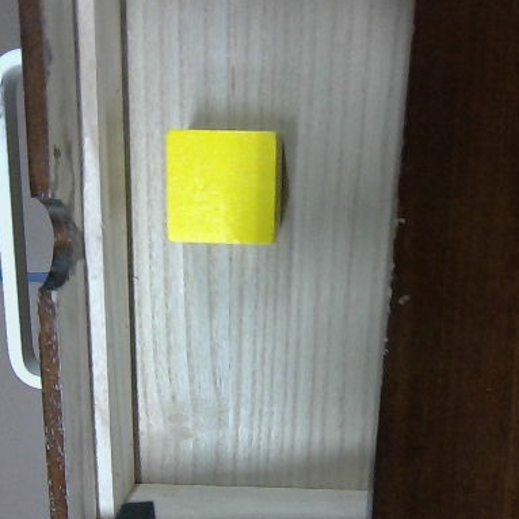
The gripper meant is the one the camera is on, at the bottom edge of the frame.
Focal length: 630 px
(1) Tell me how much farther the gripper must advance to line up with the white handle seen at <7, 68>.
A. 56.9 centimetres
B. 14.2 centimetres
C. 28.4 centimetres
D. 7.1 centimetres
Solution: B
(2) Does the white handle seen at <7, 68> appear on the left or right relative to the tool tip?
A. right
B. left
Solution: B
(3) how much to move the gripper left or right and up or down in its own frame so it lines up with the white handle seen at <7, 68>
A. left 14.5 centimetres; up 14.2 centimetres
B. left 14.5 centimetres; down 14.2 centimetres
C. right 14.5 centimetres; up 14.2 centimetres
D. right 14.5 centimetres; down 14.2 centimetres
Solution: A
